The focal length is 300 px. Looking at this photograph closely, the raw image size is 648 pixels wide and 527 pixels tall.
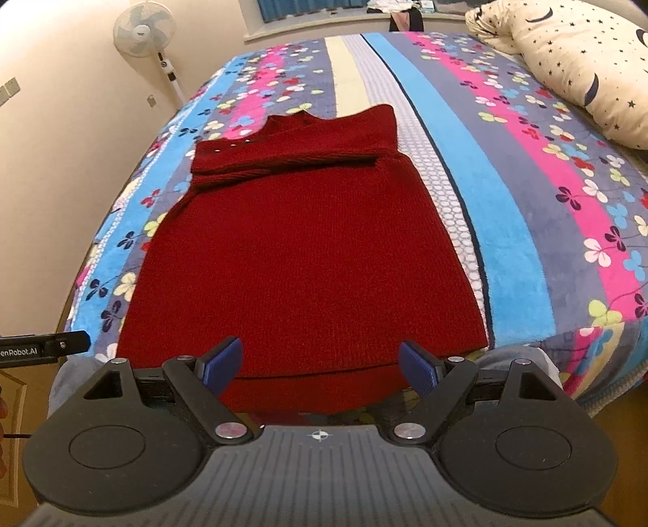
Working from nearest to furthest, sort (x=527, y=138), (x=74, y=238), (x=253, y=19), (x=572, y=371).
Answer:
1. (x=572, y=371)
2. (x=527, y=138)
3. (x=74, y=238)
4. (x=253, y=19)

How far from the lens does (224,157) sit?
598mm

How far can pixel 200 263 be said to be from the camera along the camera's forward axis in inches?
18.07

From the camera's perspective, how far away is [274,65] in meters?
1.09

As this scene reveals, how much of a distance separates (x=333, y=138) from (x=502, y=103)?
21.80 inches

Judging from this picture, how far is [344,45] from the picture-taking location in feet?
3.79

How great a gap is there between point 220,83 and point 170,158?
0.61m

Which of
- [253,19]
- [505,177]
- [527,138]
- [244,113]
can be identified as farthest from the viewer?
[253,19]

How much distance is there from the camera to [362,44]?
3.732 ft

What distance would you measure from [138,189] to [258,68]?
83.5 cm

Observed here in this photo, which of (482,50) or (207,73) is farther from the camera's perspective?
(207,73)

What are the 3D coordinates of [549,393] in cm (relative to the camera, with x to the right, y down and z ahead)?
(6.4, 3.4, 6.2)

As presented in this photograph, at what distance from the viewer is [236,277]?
1.420ft

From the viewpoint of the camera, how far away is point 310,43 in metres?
1.26

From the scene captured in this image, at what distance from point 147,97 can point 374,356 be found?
233.2 centimetres

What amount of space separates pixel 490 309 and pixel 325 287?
22.4 centimetres

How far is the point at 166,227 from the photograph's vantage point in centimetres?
52.1

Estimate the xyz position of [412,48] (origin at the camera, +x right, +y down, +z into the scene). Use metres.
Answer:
(0.409, -0.993, 1.041)

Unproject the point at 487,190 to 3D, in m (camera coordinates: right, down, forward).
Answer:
(0.293, -0.142, 0.462)

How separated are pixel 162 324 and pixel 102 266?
0.891ft

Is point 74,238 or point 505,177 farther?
point 74,238

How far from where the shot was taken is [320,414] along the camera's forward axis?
0.33 meters

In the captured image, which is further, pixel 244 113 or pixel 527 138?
pixel 244 113
